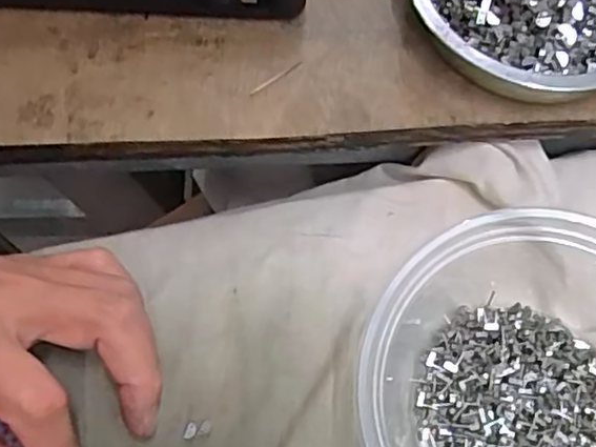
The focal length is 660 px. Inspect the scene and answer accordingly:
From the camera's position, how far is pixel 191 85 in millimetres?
307

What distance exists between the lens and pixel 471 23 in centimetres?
28.4

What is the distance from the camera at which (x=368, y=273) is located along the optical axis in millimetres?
292

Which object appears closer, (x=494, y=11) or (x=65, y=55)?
(x=494, y=11)

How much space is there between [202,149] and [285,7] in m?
0.075

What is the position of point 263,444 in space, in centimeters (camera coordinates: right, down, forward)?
(-1.3, 8.8, 26.0)

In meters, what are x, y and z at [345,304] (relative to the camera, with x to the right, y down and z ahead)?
(0.021, 0.035, 0.285)

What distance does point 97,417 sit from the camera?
0.272 metres

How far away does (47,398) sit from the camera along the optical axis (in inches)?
9.06

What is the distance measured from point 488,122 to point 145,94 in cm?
15.0

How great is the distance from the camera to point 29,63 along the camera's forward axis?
318mm

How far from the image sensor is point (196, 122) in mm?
298

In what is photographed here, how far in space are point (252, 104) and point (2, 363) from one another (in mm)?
143

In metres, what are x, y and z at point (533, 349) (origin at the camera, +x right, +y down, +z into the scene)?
(0.102, 0.054, 0.269)

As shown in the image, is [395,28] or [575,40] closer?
[575,40]

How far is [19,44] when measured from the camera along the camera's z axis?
12.70 inches

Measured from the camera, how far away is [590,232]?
0.780ft

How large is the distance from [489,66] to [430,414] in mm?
146

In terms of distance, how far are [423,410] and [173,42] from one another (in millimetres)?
198

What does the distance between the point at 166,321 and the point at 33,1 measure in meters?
0.154
